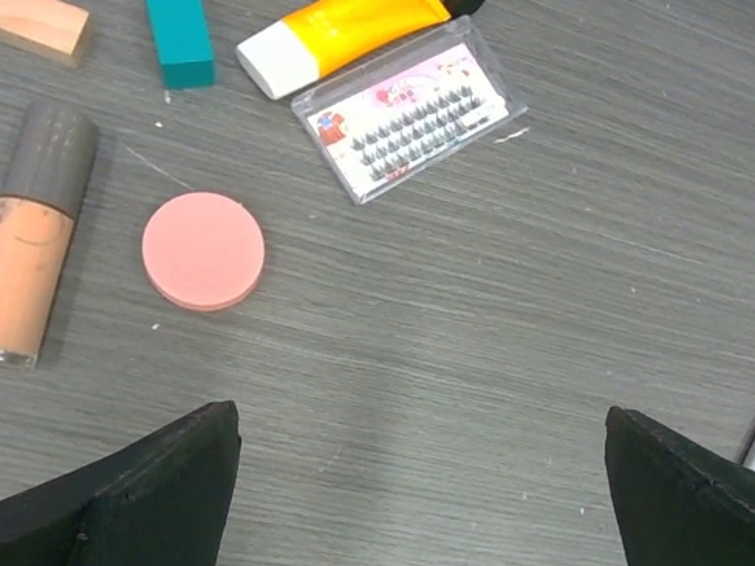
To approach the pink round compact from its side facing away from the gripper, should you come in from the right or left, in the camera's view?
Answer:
left
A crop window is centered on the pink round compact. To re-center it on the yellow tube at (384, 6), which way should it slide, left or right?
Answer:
right
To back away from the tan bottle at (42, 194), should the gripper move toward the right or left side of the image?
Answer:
right
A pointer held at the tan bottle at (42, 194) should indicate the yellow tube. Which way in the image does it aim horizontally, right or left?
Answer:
right
